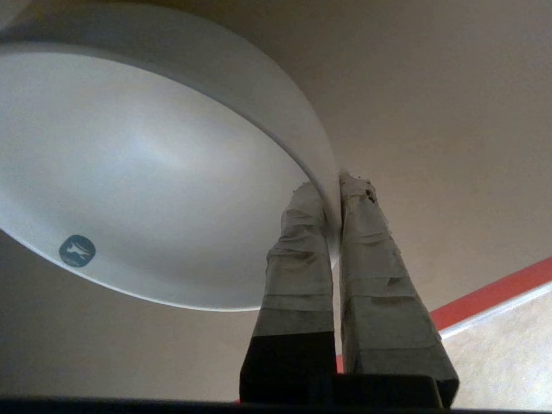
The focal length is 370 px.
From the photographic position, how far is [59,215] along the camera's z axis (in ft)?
0.525

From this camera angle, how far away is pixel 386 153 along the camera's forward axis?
0.173 meters

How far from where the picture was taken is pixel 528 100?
0.151 m

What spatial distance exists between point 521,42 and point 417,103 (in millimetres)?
49

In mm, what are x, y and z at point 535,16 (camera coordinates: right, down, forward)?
(110, -81, 148)

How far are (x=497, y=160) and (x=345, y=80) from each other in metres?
0.079

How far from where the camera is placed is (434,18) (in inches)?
6.41

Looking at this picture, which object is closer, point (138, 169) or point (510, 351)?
point (138, 169)

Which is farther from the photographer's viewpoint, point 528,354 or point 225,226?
point 528,354

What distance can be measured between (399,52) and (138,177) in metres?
0.134

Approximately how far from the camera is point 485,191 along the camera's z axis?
0.520ft

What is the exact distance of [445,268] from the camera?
0.540ft

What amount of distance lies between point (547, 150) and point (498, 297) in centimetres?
6.7

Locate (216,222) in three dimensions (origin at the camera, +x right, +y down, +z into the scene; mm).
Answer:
(-28, 7, 178)

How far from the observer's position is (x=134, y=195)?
6.82 inches

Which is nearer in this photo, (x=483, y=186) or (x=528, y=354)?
(x=483, y=186)

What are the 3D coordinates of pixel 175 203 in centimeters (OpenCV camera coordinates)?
(-4.7, -0.2, 17.8)

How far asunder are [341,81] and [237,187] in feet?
0.236

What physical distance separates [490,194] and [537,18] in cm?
7.6

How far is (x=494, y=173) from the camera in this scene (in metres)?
0.157

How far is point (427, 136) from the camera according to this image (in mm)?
167
